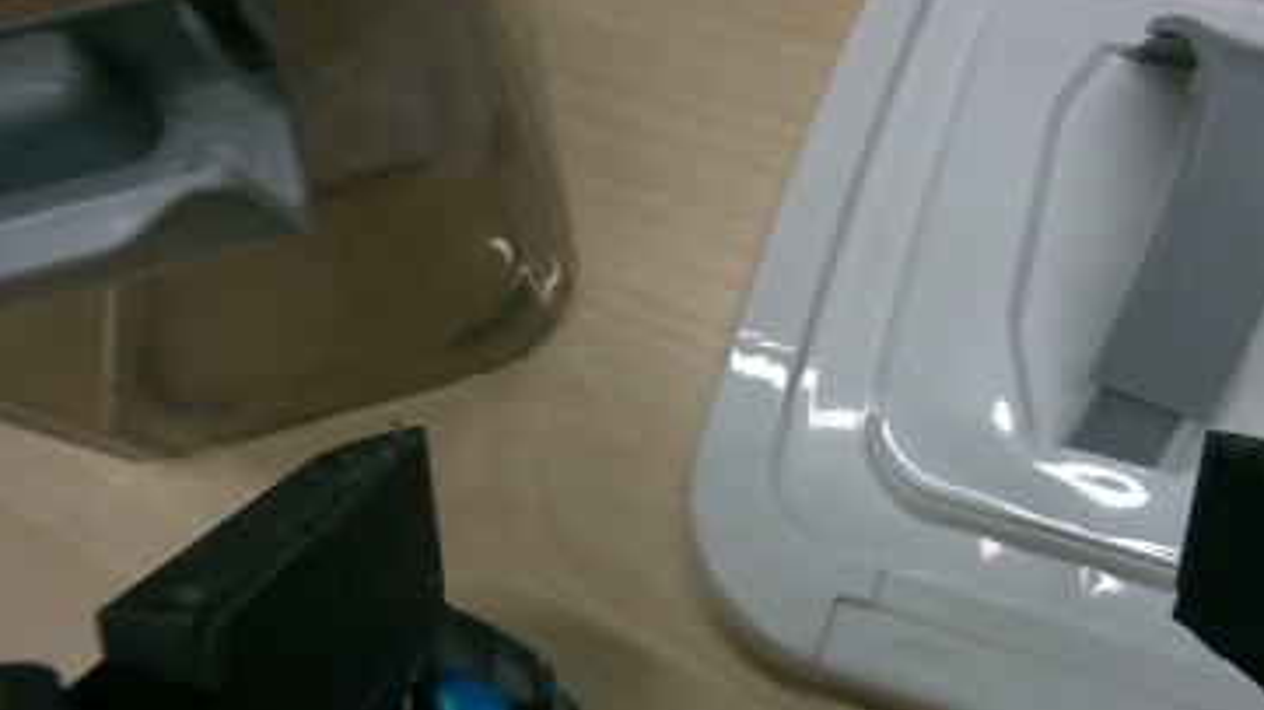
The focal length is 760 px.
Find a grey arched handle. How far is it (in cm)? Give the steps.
Pixel: (1195, 306)
Edge pixels: (1172, 437), (1235, 40)
Span in pixels = √((1235 - 1172)² + (437 - 40)²) = 402 px
Physical span ≈ 8.3 cm
Depth = focal length × physical span / span in pixels = 760 × 8.3 / 402 = 15.7 cm
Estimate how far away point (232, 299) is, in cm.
13.8
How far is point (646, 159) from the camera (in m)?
0.218
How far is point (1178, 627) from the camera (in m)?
0.152
